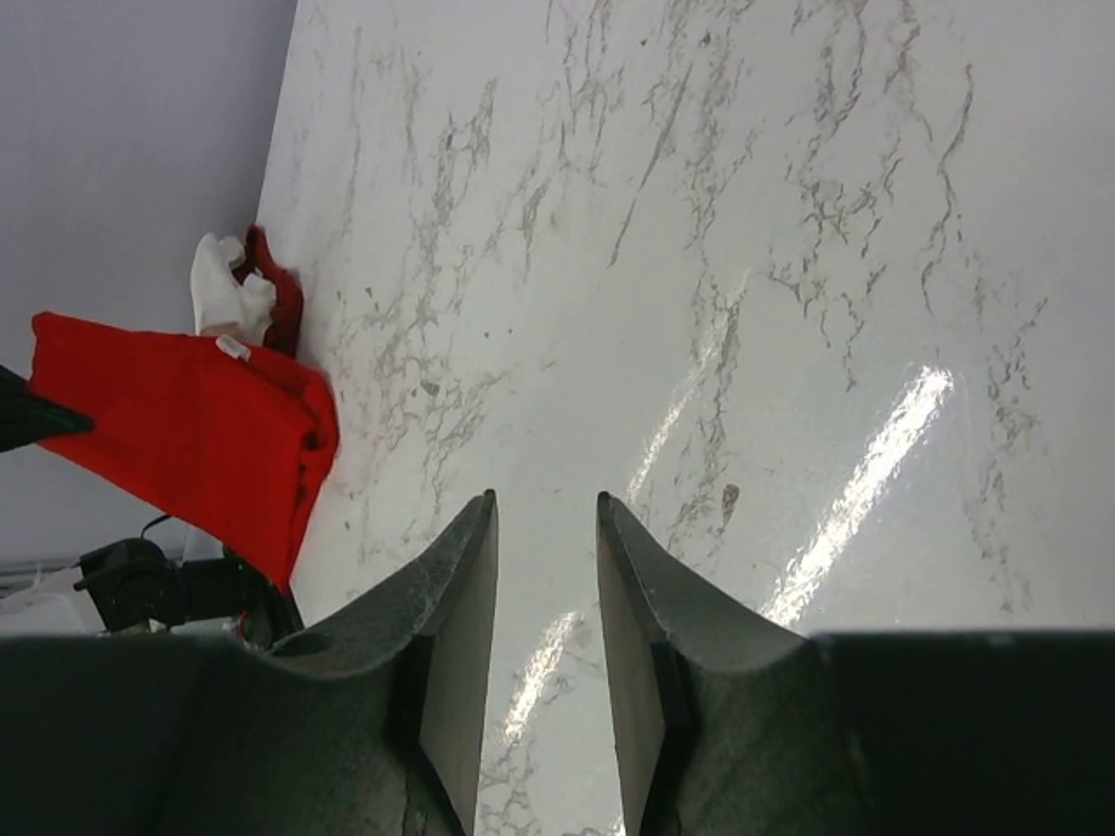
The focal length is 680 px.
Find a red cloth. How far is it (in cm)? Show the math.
Position in the image: (222, 439)
Opposite edges: (34, 322), (318, 492)
Apparent span = sqrt((318 - 34)**2 + (492 - 322)**2) = 331 px
Real span ~ 27.0 cm
Depth = focal length * real span / apparent span = 680 * 27.0 / 331 = 55.5 cm
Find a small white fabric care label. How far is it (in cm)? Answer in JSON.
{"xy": [227, 343], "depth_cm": 59.2}
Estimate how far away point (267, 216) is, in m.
0.735
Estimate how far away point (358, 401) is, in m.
0.529
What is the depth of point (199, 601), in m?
0.680
